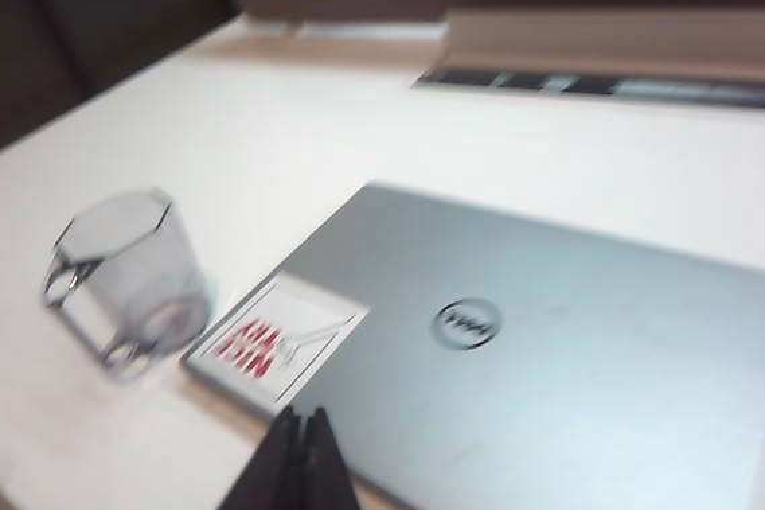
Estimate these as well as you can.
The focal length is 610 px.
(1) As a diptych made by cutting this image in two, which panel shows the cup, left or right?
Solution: Left.
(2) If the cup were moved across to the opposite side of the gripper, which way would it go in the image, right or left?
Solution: Right.
